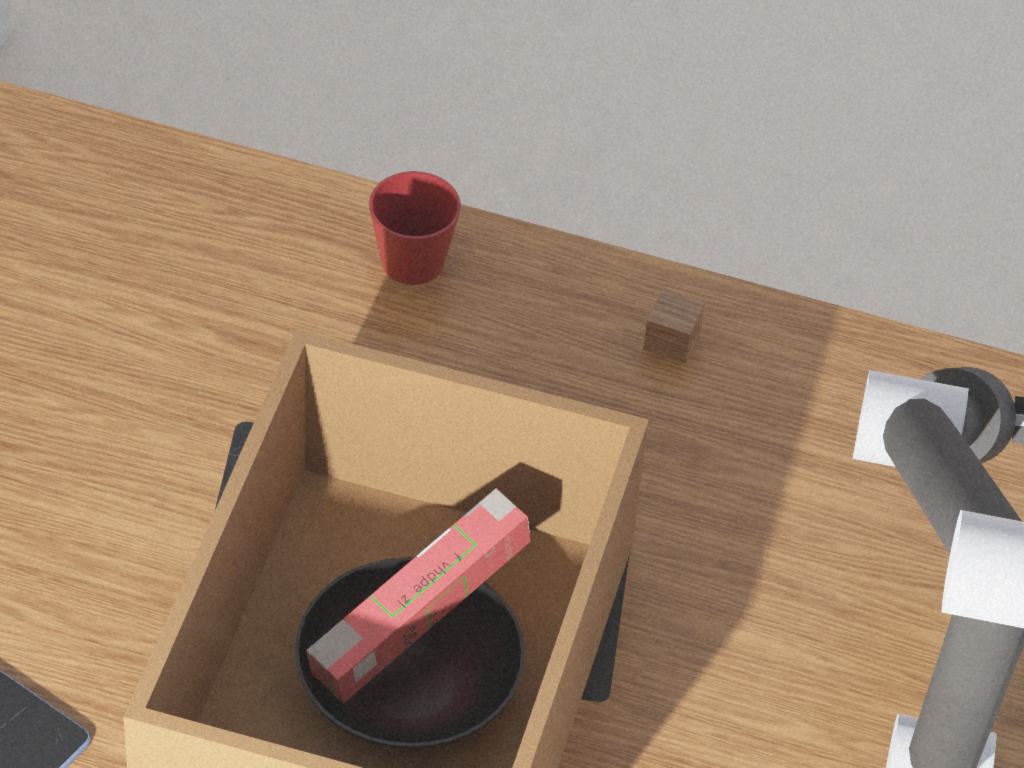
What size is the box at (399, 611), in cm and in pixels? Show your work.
Physical size: about 21.2 cm
Edge pixels: (320, 680), (518, 509)
Apparent size = sqrt((518 - 320)^2 + (680 - 509)^2) = 262 px
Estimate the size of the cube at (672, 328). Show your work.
Physical size: about 5.6 cm
Edge pixels: (664, 356), (683, 296)
Apparent size = sqrt((683 - 664)^2 + (356 - 296)^2) = 63 px
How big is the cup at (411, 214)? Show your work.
Physical size: about 9.9 cm
Edge pixels: (392, 278), (424, 172)
Apparent size = sqrt((424 - 392)^2 + (278 - 172)^2) = 111 px
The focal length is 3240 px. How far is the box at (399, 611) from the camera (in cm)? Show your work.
Distance from the camera = focal length * physical size / apparent size = 3240 * 21.2 / 262 = 262.2 cm
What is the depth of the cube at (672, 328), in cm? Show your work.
Distance from the camera = focal length * physical size / apparent size = 3240 * 5.6 / 63 = 288.0 cm
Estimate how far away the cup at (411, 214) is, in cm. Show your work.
Distance from the camera = focal length * physical size / apparent size = 3240 * 9.9 / 111 = 289.0 cm
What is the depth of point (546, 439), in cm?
264.8
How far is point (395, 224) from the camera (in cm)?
293.4
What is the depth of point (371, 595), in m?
2.592
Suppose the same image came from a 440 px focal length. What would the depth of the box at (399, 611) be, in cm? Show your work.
Distance from the camera = focal length * physical size / apparent size = 440 * 21.2 / 262 = 35.6 cm
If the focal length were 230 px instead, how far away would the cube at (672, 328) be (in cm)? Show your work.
Distance from the camera = focal length * physical size / apparent size = 230 * 5.6 / 63 = 20.4 cm
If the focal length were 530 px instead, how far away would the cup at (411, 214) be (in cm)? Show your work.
Distance from the camera = focal length * physical size / apparent size = 530 * 9.9 / 111 = 47.3 cm
